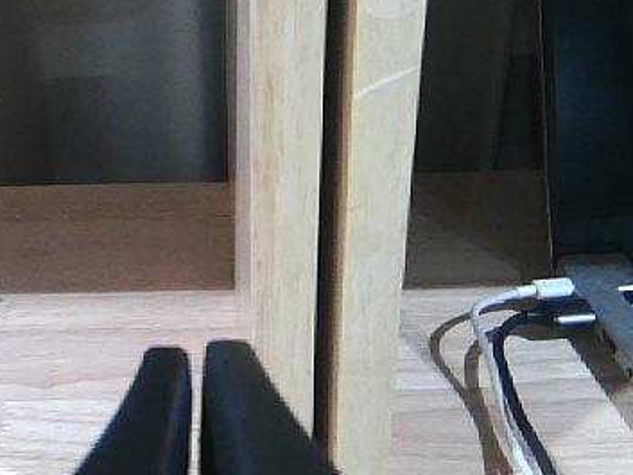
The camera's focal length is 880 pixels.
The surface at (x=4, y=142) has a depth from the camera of 58.5 cm.
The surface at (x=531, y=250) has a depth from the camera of 48.5 cm.
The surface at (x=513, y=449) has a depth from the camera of 33.9 cm.
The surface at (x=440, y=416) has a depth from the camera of 36.8 cm.
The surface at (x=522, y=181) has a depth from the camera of 56.1 cm.
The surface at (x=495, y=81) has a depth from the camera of 58.7 cm.
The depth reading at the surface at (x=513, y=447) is 33.9 cm.
